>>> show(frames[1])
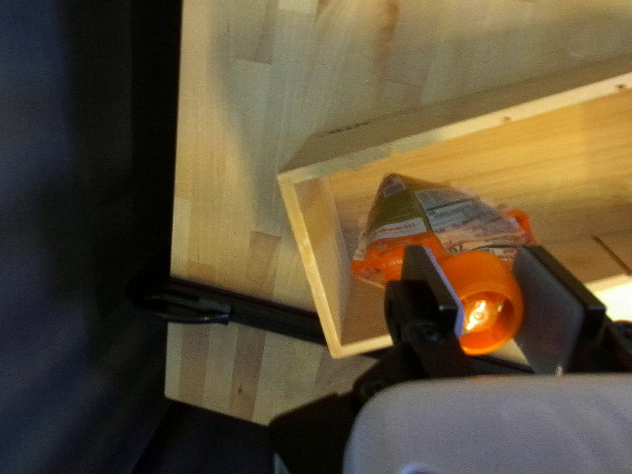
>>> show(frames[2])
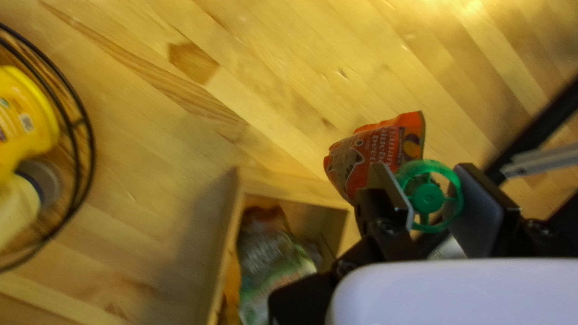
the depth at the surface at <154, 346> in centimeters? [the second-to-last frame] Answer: 75.9 cm or so.
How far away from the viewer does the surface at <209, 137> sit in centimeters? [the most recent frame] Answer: Estimated at 35.1 cm.
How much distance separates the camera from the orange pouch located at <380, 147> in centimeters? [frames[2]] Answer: Approximately 20.7 cm.
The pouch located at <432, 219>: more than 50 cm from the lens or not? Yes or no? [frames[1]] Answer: No
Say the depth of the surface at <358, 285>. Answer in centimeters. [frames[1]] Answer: That's 37.2 cm.
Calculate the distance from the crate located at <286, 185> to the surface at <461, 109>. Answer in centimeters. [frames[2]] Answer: About 22.9 cm, straight-line.
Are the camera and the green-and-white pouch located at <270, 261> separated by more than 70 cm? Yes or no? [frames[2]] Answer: No
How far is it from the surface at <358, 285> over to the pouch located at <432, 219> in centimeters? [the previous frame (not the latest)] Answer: Best guess: 16.0 cm.
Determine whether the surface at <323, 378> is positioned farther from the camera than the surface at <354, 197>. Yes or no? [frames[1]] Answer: Yes
